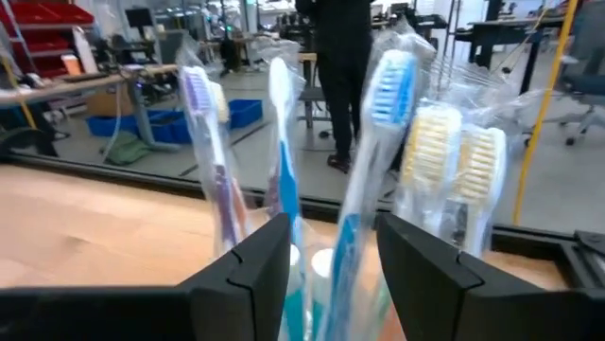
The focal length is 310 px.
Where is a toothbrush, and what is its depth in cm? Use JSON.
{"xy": [482, 164], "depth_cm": 11.7}
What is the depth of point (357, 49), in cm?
191.9
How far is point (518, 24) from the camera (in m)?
2.236
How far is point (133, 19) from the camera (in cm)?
444.1
